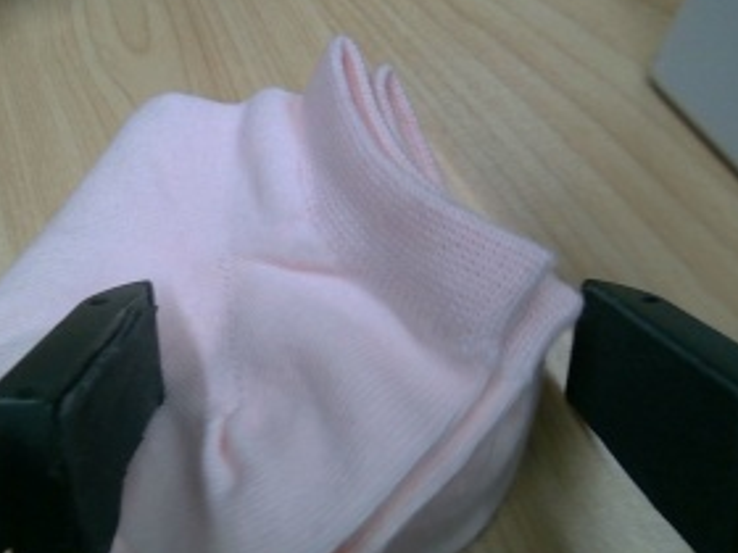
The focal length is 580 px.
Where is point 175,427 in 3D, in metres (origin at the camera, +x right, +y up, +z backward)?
(-0.029, -0.023, -0.084)

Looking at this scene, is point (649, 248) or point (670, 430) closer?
point (670, 430)

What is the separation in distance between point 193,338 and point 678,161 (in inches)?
4.41

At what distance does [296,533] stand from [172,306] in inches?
1.62

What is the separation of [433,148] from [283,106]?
3.5 cm

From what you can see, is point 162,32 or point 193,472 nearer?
point 193,472

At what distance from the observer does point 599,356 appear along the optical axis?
86mm

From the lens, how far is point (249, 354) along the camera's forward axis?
0.295 ft

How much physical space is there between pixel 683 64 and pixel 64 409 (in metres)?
0.139

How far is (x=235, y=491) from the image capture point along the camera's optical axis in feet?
0.261

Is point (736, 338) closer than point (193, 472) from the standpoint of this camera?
No

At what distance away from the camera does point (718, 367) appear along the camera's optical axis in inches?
2.68

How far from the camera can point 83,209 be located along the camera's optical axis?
102 mm

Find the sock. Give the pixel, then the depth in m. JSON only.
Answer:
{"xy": [325, 341], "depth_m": 0.089}

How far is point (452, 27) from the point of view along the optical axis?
152mm

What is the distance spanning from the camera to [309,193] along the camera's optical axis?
102 millimetres

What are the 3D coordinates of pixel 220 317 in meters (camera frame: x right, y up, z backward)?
(-0.025, -0.007, -0.093)

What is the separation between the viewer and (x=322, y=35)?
0.492 ft
